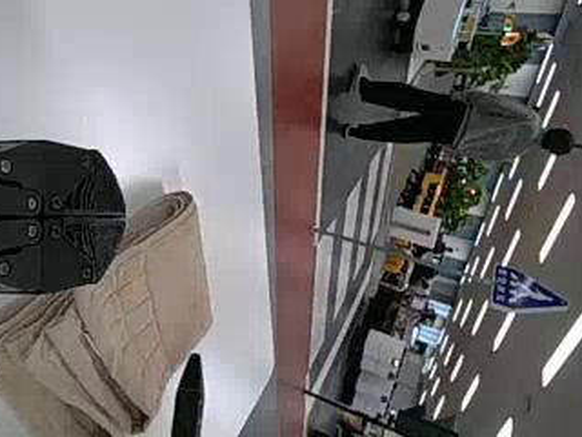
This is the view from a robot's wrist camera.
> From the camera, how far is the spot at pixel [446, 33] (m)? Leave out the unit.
4.49
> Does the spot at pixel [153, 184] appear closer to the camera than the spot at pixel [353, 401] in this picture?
Yes.
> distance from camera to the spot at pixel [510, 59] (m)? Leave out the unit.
8.06
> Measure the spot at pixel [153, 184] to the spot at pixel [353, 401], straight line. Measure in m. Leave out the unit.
9.78
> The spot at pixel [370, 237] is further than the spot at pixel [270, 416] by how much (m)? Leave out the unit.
2.76
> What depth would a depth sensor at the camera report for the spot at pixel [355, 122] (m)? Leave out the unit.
4.28
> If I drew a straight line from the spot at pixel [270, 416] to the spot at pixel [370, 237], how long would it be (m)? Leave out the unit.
3.65
